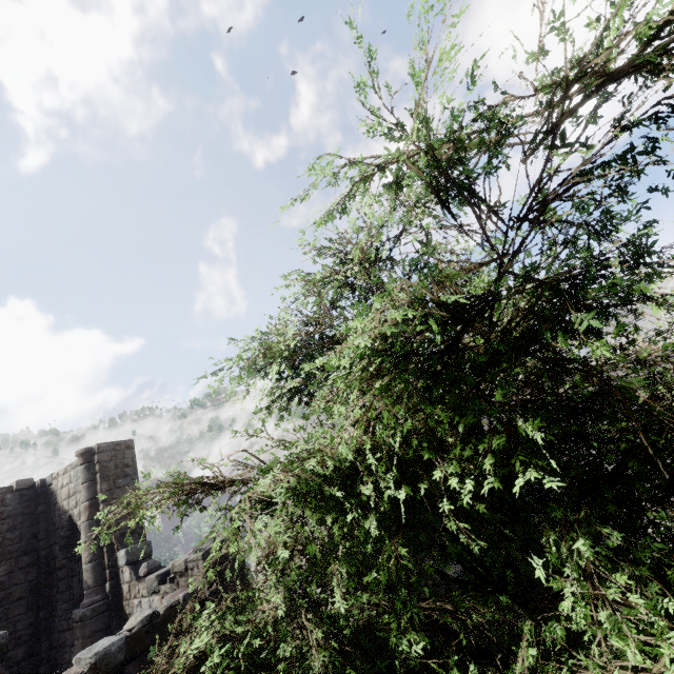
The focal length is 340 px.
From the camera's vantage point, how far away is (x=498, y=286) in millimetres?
2064

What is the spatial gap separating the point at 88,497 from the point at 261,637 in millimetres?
9973

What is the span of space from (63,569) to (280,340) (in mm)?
15278

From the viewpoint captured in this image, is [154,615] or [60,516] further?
[60,516]

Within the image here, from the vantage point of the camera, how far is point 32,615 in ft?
40.5

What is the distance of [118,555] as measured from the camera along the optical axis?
10812 mm

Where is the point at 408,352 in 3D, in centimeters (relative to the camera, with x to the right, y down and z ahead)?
(50, 11, 237)

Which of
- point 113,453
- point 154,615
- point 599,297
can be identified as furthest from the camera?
point 113,453

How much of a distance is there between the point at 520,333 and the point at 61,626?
17861 mm

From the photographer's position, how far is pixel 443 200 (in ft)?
6.45

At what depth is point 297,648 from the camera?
14.1ft

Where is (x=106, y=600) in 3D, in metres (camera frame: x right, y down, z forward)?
(-7.13, 8.17, 10.44)

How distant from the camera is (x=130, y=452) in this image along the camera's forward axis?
41.8 ft

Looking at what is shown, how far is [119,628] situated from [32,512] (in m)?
6.75

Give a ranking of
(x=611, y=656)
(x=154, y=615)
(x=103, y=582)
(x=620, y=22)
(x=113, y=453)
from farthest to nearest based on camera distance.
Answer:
1. (x=113, y=453)
2. (x=103, y=582)
3. (x=154, y=615)
4. (x=611, y=656)
5. (x=620, y=22)

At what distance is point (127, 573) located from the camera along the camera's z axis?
413 inches

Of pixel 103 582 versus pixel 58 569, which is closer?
pixel 103 582

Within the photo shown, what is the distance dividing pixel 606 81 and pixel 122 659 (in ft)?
35.4

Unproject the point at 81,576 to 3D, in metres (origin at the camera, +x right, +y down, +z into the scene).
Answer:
(-9.75, 9.15, 12.87)

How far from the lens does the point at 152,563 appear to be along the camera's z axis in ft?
34.8

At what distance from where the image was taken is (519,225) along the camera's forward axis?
6.41 feet

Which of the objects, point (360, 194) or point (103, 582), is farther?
point (103, 582)

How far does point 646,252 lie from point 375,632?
5.19 meters
